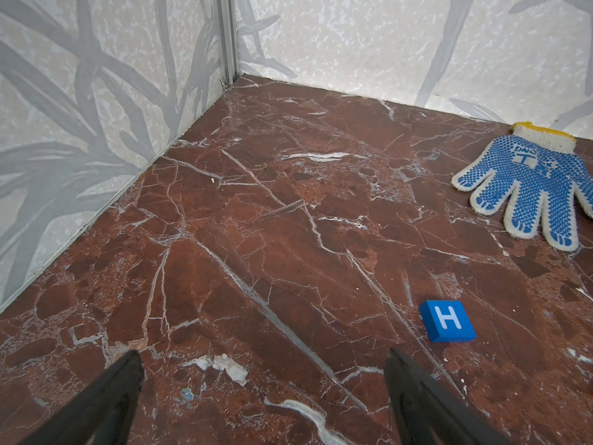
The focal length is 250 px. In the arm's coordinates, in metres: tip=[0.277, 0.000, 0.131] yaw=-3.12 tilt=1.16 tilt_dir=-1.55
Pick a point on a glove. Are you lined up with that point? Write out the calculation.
Glove: at (527, 165)
Where the gripper would land if it went straight down: (259, 404)
Offset right in the image ≈ 0.358 m
Offset up in the image ≈ 0.239 m
Image right, in the arm's axes = (cos(yaw), sin(yaw)) = (cos(-3.12), sin(-3.12)) = (-1.000, -0.022)
Image up, in the arm's axes = (-sin(yaw), cos(yaw)) = (0.022, -1.000)
Move = offset right · image right + offset up · image up = 0.358 · (-1.000, -0.022) + 0.239 · (0.022, -1.000) = (-0.353, -0.247) m
Target = tip + move = (0.277, 0.000) + (-0.353, -0.247) = (-0.076, -0.247) m
Length of the move = √((-0.353)² + (-0.247)²) = 0.431 m
Lined up (within 0.02 m)? 0.431 ≥ 0.02, so no
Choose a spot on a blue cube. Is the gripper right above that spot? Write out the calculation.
Blue cube: at (446, 320)
Where the gripper would land if it went straight down: (259, 404)
Offset right in the image ≈ 0.158 m
Offset up in the image ≈ 0.052 m
Image right, in the arm's axes = (cos(yaw), sin(yaw)) = (cos(-3.12), sin(-3.12)) = (-1.000, -0.022)
Image up, in the arm's axes = (-sin(yaw), cos(yaw)) = (0.022, -1.000)
Move = offset right · image right + offset up · image up = 0.158 · (-1.000, -0.022) + 0.052 · (0.022, -1.000) = (-0.157, -0.055) m
Target = tip + move = (0.277, 0.000) + (-0.157, -0.055) = (0.120, -0.055) m
Length of the move = √((-0.157)² + (-0.055)²) = 0.166 m
Lined up (within 0.02 m)? 0.166 ≥ 0.02, so no
